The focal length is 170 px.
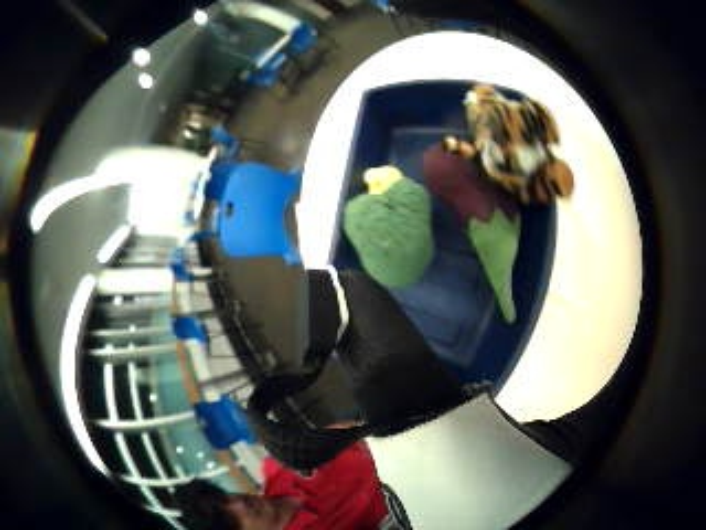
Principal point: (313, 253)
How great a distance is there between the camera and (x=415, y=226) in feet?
0.462

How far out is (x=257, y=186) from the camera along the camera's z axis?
735 millimetres
